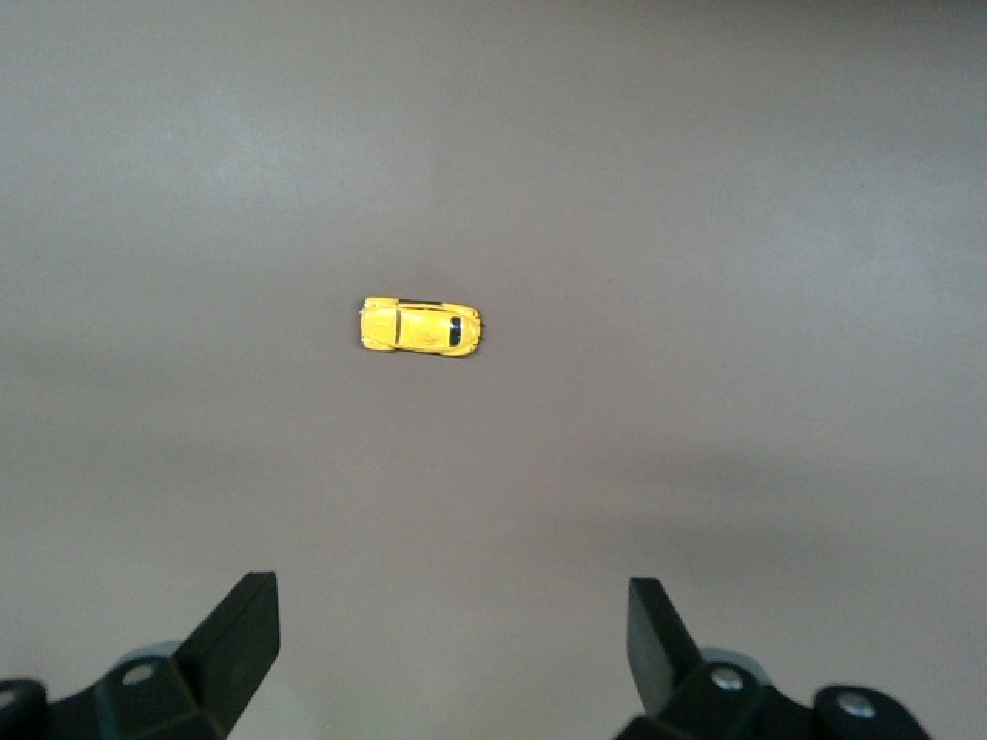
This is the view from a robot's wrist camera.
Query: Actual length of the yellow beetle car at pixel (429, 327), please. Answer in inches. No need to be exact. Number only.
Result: 4
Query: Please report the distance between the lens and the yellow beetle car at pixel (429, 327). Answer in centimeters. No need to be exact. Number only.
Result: 52
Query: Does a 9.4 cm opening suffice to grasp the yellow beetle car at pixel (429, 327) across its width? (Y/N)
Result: Y
